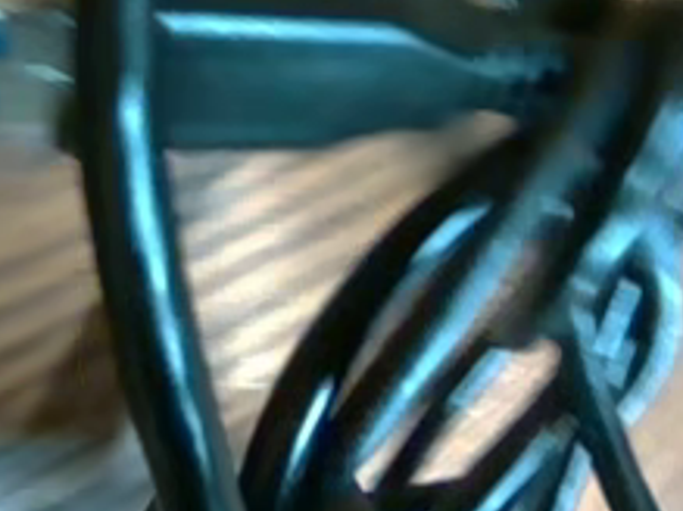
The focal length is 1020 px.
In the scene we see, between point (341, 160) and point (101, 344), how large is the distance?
0.095ft

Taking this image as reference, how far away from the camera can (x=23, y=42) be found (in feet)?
0.204

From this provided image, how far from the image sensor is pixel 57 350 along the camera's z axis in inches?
3.40

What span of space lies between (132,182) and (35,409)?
34 mm

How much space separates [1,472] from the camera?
9.0cm

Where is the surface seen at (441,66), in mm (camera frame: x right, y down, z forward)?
(8, -15, 82)

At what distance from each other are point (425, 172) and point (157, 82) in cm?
5.0

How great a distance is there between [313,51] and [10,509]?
0.052 metres

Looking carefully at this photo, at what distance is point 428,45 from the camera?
0.079 metres

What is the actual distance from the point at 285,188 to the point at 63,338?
0.025 m

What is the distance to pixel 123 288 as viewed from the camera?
65 mm

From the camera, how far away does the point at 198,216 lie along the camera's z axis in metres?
0.090

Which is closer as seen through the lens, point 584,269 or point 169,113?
point 169,113

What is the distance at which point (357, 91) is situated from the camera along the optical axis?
0.078m

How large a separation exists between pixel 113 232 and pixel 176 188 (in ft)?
0.073

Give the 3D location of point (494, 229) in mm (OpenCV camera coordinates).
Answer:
(15, -3, 103)

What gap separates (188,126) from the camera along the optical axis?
7.1 centimetres

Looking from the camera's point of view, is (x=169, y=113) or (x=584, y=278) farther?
(x=584, y=278)

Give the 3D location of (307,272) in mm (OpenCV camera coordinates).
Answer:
(-4, 2, 106)

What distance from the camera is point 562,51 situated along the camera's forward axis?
0.099 metres
